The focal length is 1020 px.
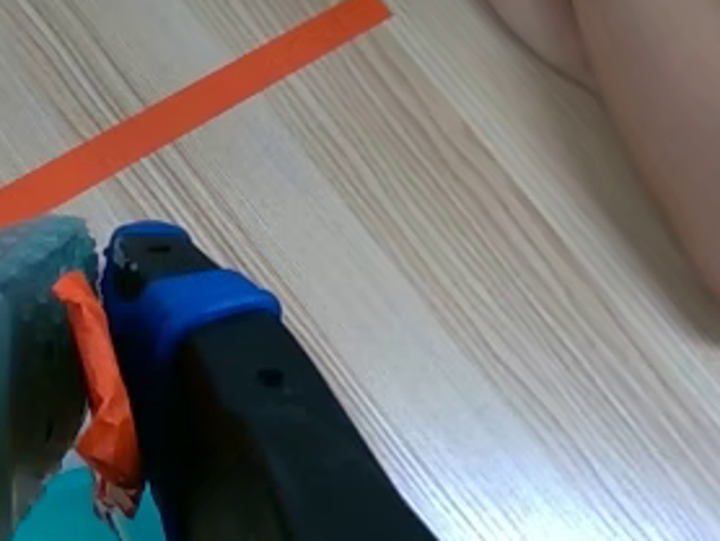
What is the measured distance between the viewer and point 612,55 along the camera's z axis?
0.491 m

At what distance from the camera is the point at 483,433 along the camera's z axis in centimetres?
45.5

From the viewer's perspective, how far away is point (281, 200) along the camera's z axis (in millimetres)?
463

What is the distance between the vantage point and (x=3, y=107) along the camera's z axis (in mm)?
437

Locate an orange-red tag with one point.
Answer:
(107, 397)

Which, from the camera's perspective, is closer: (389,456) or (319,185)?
(389,456)

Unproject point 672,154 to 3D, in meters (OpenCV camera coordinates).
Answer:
(0.139, -0.053, 0.483)

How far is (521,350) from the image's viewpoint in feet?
1.554

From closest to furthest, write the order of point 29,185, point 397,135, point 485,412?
1. point 29,185
2. point 485,412
3. point 397,135

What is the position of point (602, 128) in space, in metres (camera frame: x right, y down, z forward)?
(0.119, -0.071, 0.527)

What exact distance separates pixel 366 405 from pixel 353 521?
1.218ft

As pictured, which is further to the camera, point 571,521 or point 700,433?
point 700,433

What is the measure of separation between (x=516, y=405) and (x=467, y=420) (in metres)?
0.025

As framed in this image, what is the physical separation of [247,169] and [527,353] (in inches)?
5.93

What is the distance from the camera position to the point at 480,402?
1.506 feet

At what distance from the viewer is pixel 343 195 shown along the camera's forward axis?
1.552 ft

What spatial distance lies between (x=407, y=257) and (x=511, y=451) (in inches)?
3.78

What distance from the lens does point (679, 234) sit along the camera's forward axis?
507 millimetres
